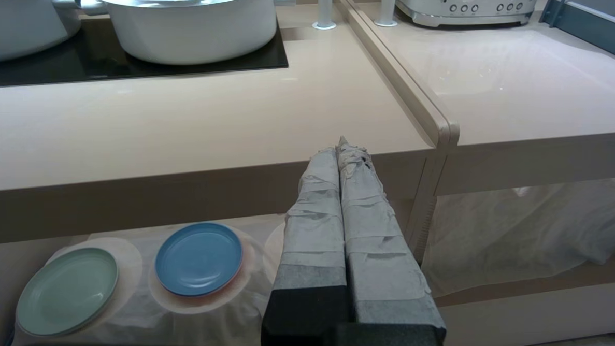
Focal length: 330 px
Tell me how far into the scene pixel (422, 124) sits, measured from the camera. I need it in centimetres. 45.8 centimetres
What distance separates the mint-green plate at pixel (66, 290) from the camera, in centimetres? 72.3 centimetres
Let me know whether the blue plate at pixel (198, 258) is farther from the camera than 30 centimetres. Yes
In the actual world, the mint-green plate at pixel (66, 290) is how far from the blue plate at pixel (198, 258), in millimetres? 282 millimetres
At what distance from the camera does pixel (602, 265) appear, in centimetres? 83.3 centimetres
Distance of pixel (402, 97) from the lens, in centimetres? 51.6 centimetres
